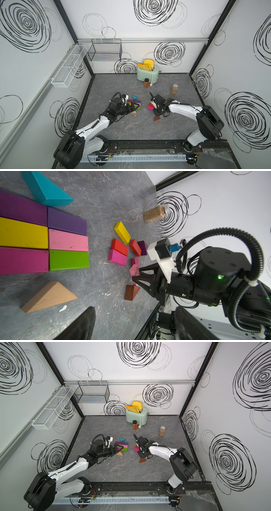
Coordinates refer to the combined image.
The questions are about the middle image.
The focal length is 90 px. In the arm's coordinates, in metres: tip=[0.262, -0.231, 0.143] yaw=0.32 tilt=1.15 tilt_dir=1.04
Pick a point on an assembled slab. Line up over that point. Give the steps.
Assembled slab: pixel (43, 237)
Spot straight below the gripper: (76, 297)
Offset right in the picture ≈ -0.045 m
Offset up in the picture ≈ 0.082 m
Picture right, in the arm's axes = (cos(yaw), sin(yaw)) = (cos(0.32), sin(0.32)) = (0.949, 0.315)
Picture up, in the arm's axes = (-sin(yaw), cos(yaw)) = (-0.315, 0.949)
Move = offset right × picture right + offset up × picture up = -0.045 × (0.949, 0.315) + 0.082 × (-0.315, 0.949) = (-0.069, 0.064) m
Target = tip + move = (0.262, -0.231) + (-0.069, 0.064) = (0.193, -0.167) m
Length of the move = √((-0.069)² + 0.064²) = 0.094 m
Lined up before moving (within 0.02 m)? 0.094 ≥ 0.02, so no
